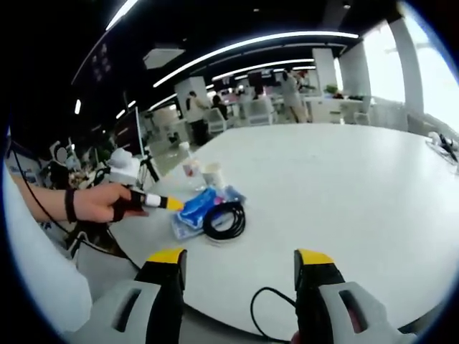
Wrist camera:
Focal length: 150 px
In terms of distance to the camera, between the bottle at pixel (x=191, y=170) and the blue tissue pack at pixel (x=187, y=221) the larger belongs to the bottle.
